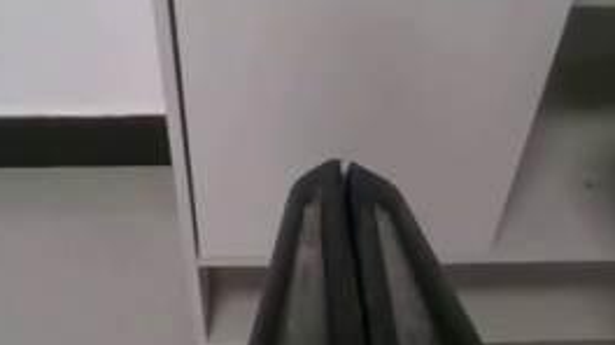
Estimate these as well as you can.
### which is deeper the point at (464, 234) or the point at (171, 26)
point at (464, 234)

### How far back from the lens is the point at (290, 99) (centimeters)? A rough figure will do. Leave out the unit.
47

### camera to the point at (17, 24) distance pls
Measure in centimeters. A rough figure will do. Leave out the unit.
69

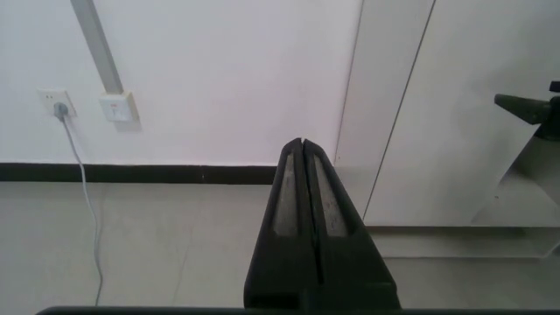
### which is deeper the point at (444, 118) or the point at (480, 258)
point at (480, 258)

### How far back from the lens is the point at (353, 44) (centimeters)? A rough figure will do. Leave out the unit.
59

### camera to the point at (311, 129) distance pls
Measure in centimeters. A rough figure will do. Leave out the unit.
71

